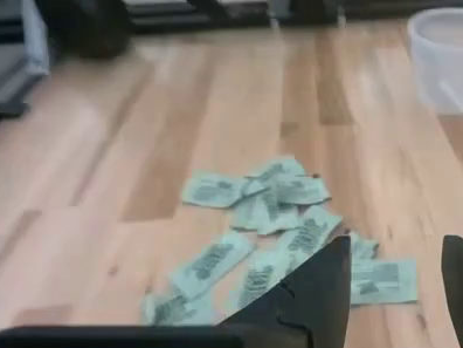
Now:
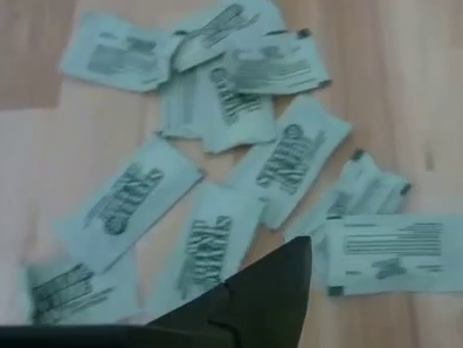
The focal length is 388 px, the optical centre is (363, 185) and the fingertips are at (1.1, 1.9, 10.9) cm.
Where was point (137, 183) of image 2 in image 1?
[217, 252]
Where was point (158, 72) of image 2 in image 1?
[234, 196]
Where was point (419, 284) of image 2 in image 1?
[386, 297]
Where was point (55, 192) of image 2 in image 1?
[169, 258]
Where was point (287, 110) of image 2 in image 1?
[306, 212]
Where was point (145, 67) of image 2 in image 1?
[227, 195]
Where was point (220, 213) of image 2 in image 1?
[266, 264]
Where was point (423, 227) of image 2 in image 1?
[388, 265]
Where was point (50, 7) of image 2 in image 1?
[176, 170]
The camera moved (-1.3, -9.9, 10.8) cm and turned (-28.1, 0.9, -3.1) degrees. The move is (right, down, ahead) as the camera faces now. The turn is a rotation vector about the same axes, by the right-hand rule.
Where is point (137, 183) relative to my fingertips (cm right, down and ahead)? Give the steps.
Match in image 1: (217, 252)
Lens distortion: small
Corrected for the turn = (217, 252) rotated by (28.1, -0.9, 3.1) degrees = (205, 48)
Shift in y = 48 − 183 = -135 px
Pixels from centre = 48 − 185 = -137 px
Depth = (focal length × move down − pixels from centre × move ahead) / shift = (388 × (-9.9) − (-137) × 10.8) / (-135) = (-3841.2 − (-1479.6)) / (-135) = -2361.6 / (-135) = 17.5 cm
Right of the camera = (x − centre x) × depth / focal length = (137 − 363) × 17.5 / 388 = -10.2 cm
Down from the camera = (y − centre y) × depth / focal length = (183 − 185) × 17.5 / 388 = -0.1 cm
From the fingertips = (right, down, depth) − fingertips = (-10.2, -0.1, 17.5) − (1.1, 1.9, 10.9) = (-11.3, -2.0, 6.6) cm
Would closing now pinch that exact spot? no
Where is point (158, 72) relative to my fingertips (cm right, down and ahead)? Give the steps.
Match in image 1: (234, 196)
Lens distortion: small
Corrected for the turn = (234, 196) rotated by (28.1, -0.9, 3.1) degrees = (216, -17)
Shift in y = -17 − 72 = -89 px
Pixels from centre = -17 − 185 = -202 px
Depth = (focal length × move down − pixels from centre × move ahead) / shift = (388 × (-9.9) − (-202) × 10.8) / (-89) = (-3841.2 − (-2181.6)) / (-89) = -1659.6 / (-89) = 18.6 cm
Right of the camera = (x − centre x) × depth / focal length = (158 − 363) × 18.6 / 388 = -9.8 cm
Down from the camera = (y − centre y) × depth / focal length = (72 − 185) × 18.6 / 388 = -5.4 cm
From the fingertips = (right, down, depth) − fingertips = (-9.8, -5.4, 18.6) − (1.1, 1.9, 10.9) = (-10.9, -7.3, 7.7) cm
Would closing now pinch that exact spot? no
